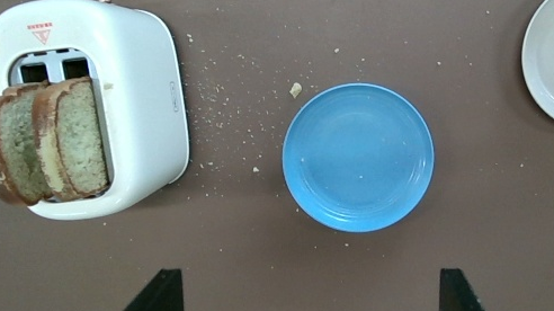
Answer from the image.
Query: Figure out whether the bread @ (5, 131) lies left or right of the hand.
Result: Left.
Query: Give me the side offset to the blue plate @ (357, 156), measured from the fingertips. No need to be exact.
Result: Right by 32 millimetres.
Query: Report fingertip-to-toaster @ (57, 40) range. No need to be exact.
Result: 388 millimetres.
Query: Robot self-check: advance 230 millimetres in gripper direction; still short of the blue plate @ (357, 156)? Return a boolean.
Result: True
